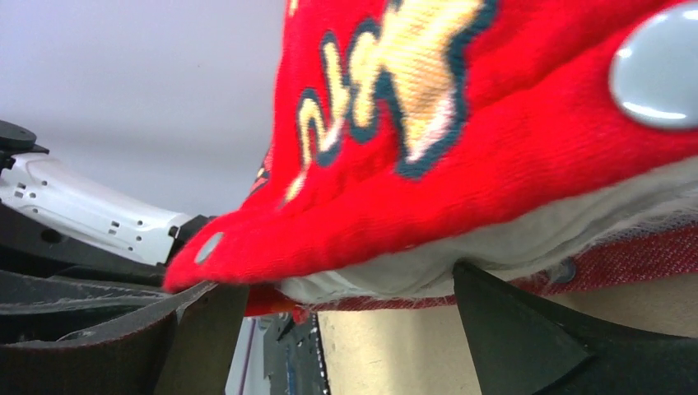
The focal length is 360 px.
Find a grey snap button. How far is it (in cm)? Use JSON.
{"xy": [214, 240], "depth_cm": 13.4}
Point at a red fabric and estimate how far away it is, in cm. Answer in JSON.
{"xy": [546, 144], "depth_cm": 5.9}
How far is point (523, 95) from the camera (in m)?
0.063
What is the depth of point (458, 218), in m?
0.072
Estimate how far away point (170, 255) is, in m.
0.413
